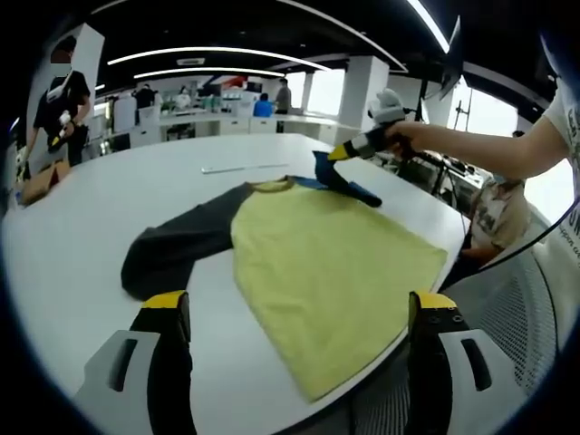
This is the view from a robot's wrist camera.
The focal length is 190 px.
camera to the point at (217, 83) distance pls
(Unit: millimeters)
It's about 4623 mm away.
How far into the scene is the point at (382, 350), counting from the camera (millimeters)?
It's roughly 159 mm from the lens.
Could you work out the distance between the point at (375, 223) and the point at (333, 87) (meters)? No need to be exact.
roughly 5.47 m
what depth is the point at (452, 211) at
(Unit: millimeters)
Roughly 548 mm from the viewpoint.
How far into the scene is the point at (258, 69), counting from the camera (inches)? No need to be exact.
Maybe 199 in.
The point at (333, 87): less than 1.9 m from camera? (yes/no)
no
